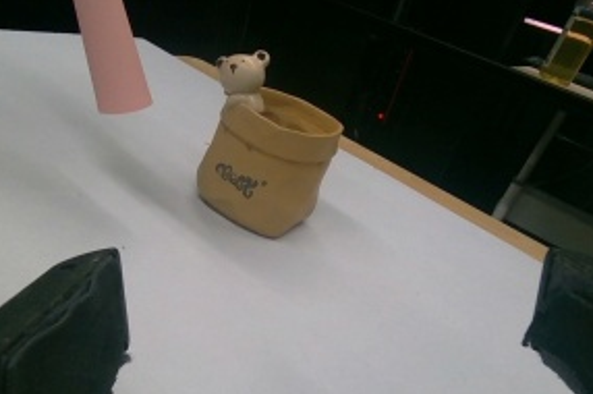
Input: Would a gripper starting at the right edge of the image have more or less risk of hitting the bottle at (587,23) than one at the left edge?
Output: more
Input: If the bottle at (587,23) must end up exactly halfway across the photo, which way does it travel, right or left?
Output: left
